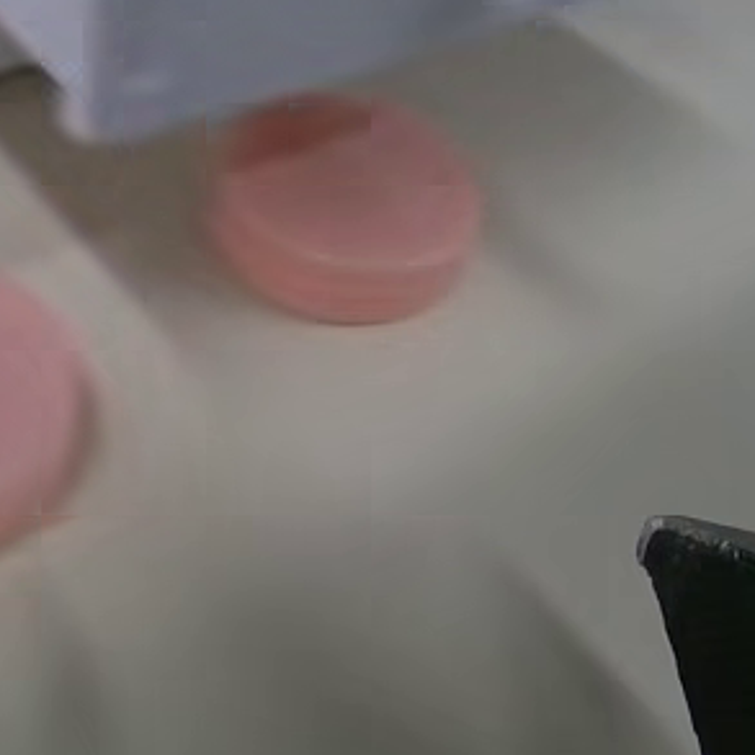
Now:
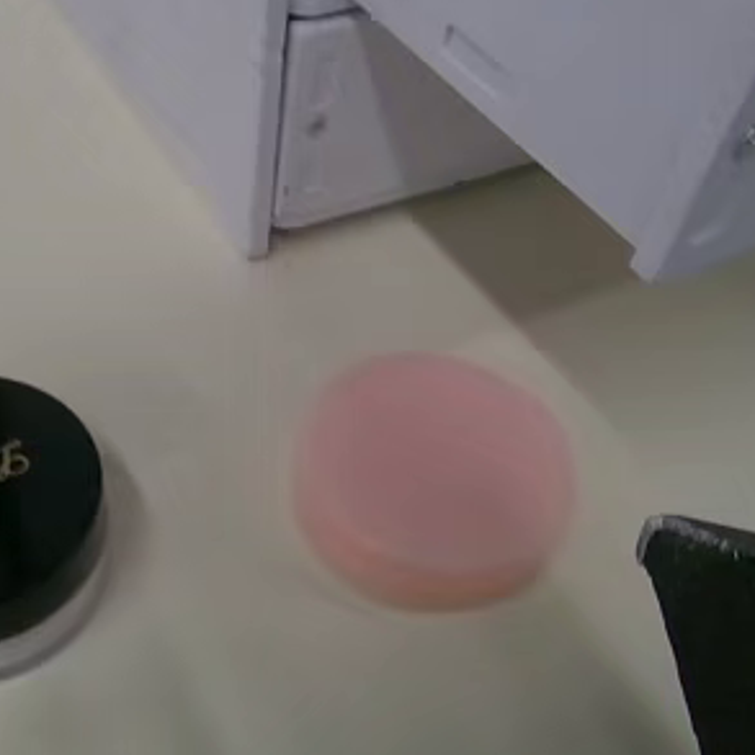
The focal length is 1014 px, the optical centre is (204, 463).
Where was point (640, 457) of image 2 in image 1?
[194, 384]
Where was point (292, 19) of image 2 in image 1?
out of view
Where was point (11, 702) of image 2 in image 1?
out of view
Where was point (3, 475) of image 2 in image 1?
out of view
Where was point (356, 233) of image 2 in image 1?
out of view
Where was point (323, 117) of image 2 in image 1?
out of view
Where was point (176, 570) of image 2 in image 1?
out of view
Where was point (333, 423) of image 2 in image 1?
out of view
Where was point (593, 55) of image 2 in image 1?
out of view
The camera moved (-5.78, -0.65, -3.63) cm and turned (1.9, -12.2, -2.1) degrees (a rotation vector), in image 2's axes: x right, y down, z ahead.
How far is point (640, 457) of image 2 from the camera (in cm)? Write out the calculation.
In image 1: (194, 384)
Lens distortion: small
With the camera's turn undone = (194, 384) rotated by (-1.9, 12.2, 2.1) degrees = (415, 420)
Disparity in x = 415 - 640 = -225 px
Pixels from centre = 415 - 204 = 211 px
Depth = (focal length * move right - pixels from centre * move ahead) / disparity = (1014 * (-5.78) - 211 * (-3.63)) / (-225) = (-5860.92 - (-765.93)) / (-225) = -5094.99 / (-225) = 22.6 cm
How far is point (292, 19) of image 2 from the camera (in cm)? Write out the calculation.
In image 1: out of view, so can't triangulate
Estimated depth ≈ 20.9 cm
